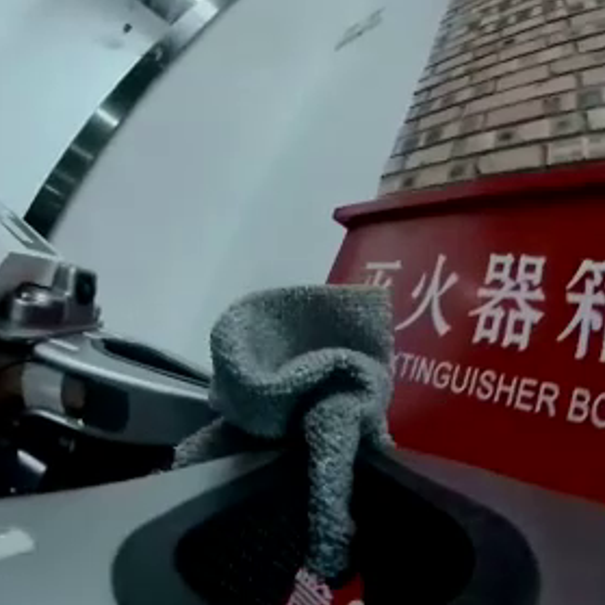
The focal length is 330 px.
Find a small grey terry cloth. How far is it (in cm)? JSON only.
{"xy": [302, 358], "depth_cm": 10.4}
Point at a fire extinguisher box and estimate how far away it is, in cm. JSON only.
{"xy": [571, 309], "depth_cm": 16.8}
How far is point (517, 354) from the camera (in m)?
0.18
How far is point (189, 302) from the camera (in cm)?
61.0
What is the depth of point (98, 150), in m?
0.49
